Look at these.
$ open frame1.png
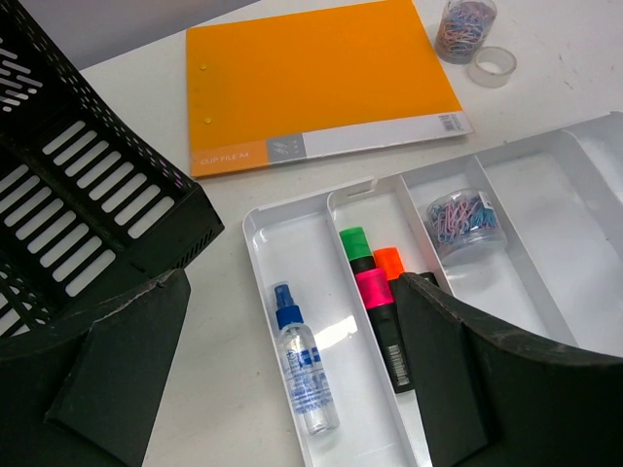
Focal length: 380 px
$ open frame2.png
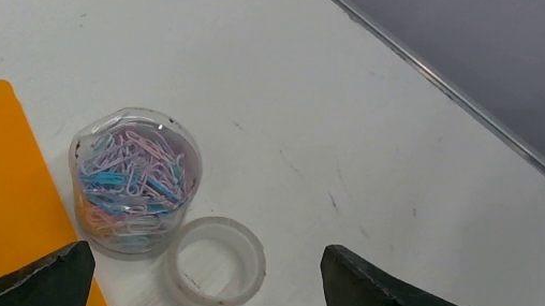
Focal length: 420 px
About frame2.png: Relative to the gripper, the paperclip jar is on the left.
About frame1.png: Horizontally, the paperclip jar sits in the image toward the right.
